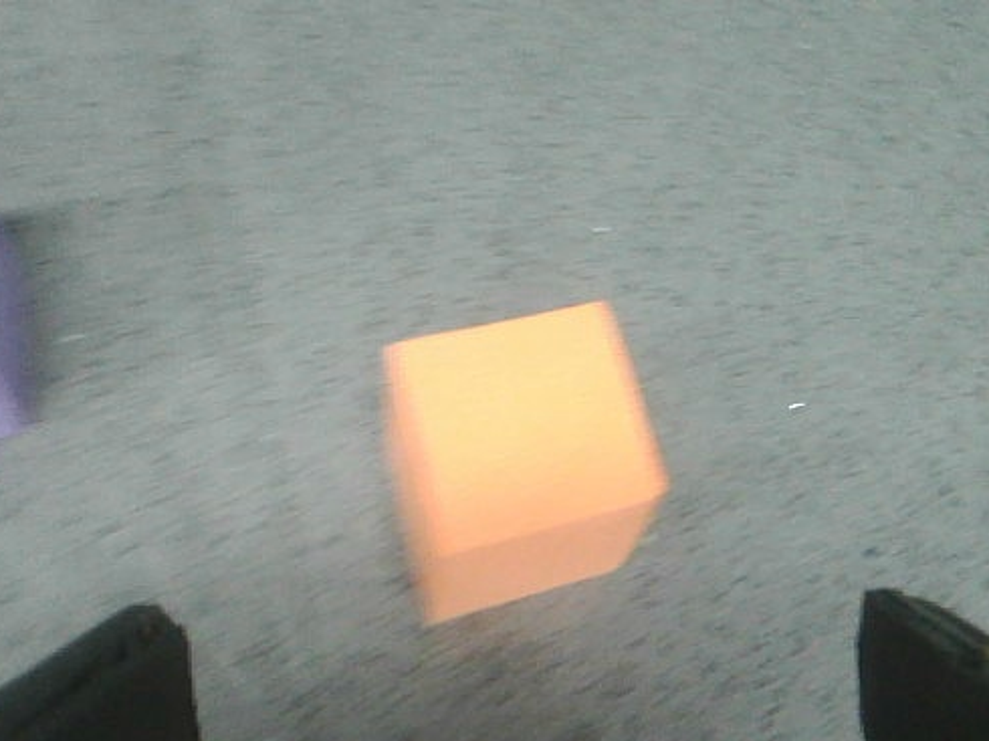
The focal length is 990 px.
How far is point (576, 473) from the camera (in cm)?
24.4
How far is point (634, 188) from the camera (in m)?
0.37
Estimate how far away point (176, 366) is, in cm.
31.1
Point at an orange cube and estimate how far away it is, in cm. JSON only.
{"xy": [531, 483], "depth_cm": 24.1}
